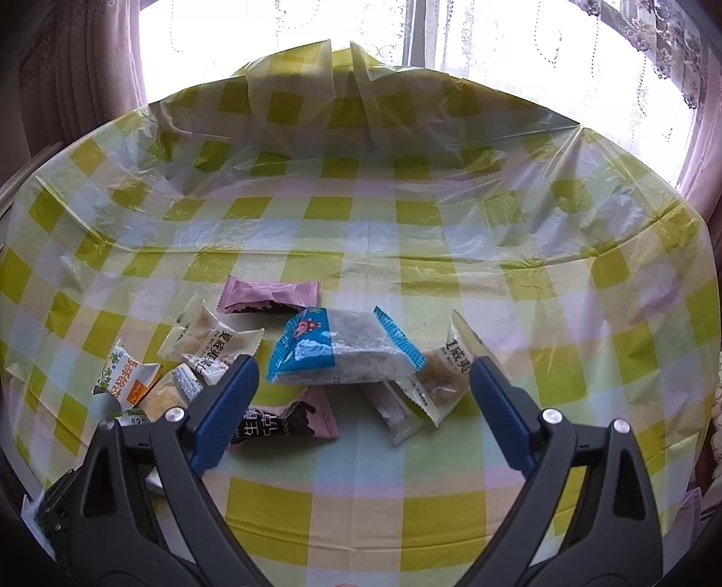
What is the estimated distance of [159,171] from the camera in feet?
1.127

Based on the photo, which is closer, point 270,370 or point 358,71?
point 270,370

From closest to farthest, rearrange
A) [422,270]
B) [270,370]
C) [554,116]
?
1. [270,370]
2. [422,270]
3. [554,116]

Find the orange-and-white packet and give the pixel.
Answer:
[126,375]

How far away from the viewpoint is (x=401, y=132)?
0.387 metres

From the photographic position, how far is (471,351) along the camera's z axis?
6.48 inches

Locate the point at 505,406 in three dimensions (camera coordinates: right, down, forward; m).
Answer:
(0.045, 0.040, 0.074)

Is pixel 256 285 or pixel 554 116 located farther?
pixel 554 116

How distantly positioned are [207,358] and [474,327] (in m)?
0.217

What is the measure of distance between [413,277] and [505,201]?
0.615 ft

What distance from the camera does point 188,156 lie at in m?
0.361

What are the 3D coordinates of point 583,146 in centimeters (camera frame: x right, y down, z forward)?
(33.9, -21.0, 29.2)

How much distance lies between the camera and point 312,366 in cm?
14.5

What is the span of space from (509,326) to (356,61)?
0.423 meters

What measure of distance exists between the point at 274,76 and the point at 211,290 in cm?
34.8

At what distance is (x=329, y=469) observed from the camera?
0.145m

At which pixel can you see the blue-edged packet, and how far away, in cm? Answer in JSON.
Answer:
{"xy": [342, 352], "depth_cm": 15.1}

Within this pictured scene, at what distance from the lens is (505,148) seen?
1.189 feet

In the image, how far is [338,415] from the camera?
170mm
